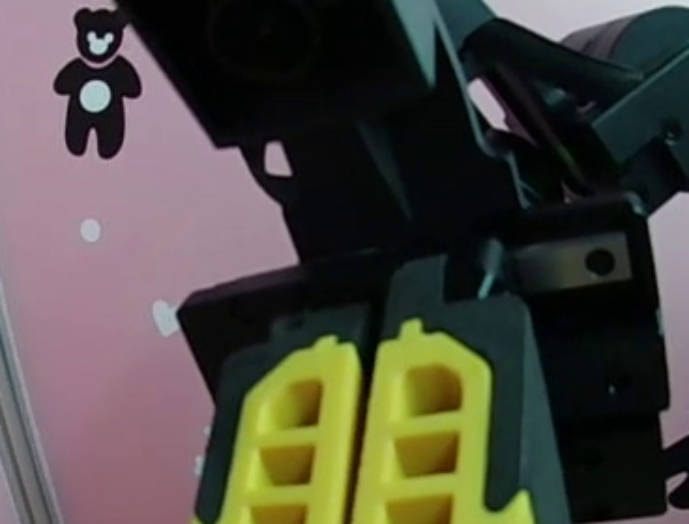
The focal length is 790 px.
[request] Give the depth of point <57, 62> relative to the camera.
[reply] The camera sees point <57, 62> at a depth of 70.7 cm.
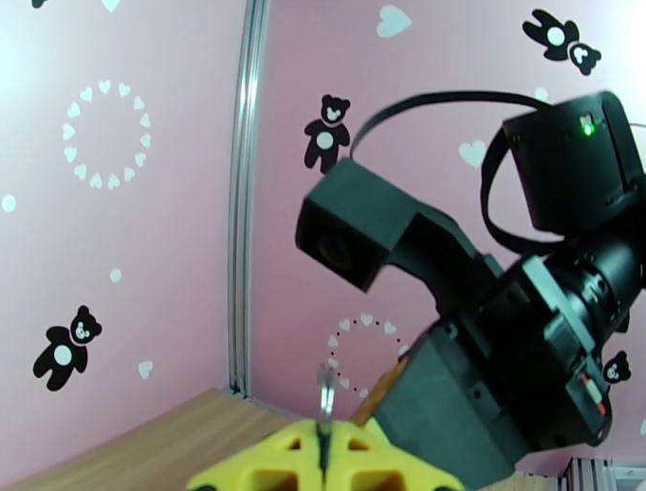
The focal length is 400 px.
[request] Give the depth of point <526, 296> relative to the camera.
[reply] The camera sees point <526, 296> at a depth of 12.0 cm.
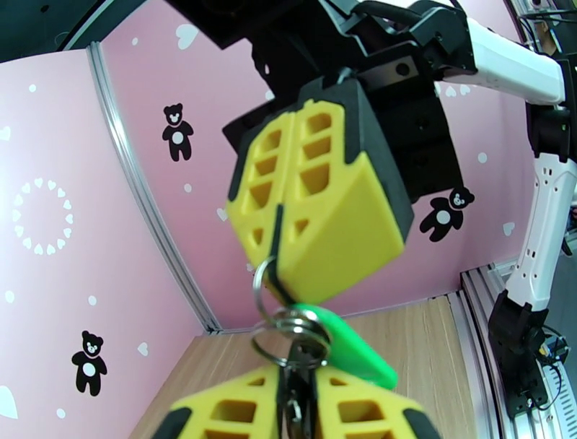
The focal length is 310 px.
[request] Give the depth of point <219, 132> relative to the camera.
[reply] The camera sees point <219, 132> at a depth of 65.8 cm.
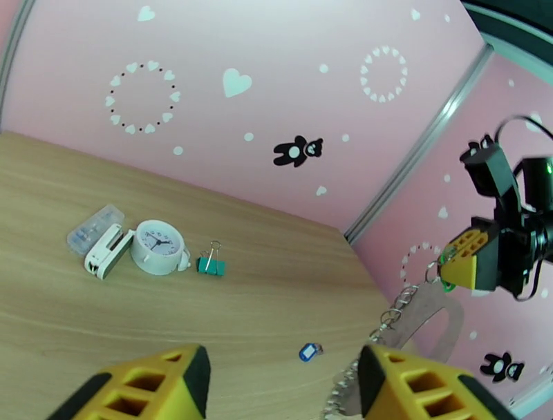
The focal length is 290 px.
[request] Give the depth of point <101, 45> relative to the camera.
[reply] The camera sees point <101, 45> at a depth of 41.1 cm.
